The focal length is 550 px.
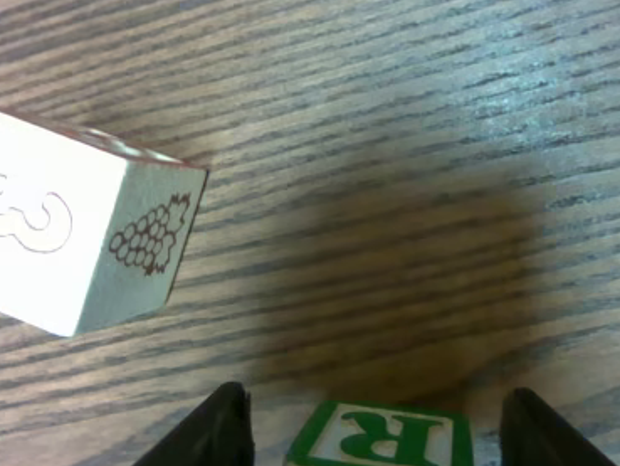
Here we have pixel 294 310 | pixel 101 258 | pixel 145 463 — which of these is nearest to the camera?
pixel 145 463

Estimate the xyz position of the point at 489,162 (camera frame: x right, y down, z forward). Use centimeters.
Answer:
(3.6, -1.4, 10.3)

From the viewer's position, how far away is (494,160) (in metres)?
0.103

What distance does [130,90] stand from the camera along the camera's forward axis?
123 mm

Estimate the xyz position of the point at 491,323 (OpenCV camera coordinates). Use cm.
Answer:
(3.6, 1.8, 10.5)

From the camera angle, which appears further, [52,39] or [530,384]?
[52,39]

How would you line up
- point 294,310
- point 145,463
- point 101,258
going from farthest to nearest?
point 294,310 → point 101,258 → point 145,463

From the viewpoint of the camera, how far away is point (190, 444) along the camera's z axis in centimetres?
7.6

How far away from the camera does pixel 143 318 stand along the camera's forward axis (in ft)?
0.408

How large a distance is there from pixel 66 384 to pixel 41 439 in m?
0.014

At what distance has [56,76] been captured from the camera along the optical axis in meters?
0.127

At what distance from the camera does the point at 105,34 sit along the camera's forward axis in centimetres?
12.4

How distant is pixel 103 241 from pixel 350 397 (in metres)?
0.056

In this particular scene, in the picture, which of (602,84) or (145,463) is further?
(602,84)

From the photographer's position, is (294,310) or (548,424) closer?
(548,424)

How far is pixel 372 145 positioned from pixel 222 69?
1.40 inches

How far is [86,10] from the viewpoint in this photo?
12.5 centimetres

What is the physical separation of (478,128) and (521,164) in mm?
11

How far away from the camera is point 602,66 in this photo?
9.7cm

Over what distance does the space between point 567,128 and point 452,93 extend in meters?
0.023

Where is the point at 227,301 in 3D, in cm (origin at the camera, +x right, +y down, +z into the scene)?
(-1.7, 1.4, 11.9)

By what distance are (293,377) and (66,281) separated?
0.156ft

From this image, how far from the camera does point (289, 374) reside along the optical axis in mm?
116
